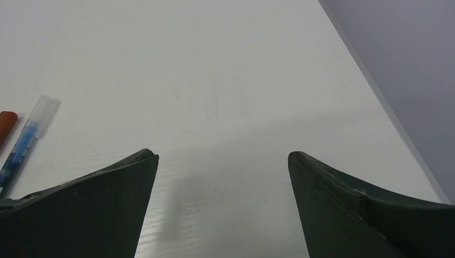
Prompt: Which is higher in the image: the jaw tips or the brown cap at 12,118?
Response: In the image, the brown cap at 12,118 appears higher than the jaw tips.

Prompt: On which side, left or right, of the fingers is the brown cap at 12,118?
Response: Left, I think.

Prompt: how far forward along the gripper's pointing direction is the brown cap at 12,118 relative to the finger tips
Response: Something like 0.06 m.

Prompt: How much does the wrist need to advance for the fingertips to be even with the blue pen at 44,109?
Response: 0.07 m or so.

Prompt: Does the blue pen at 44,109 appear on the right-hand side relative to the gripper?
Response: No.

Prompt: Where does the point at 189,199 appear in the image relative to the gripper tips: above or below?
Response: The point at 189,199 appears below the gripper tips in the image.

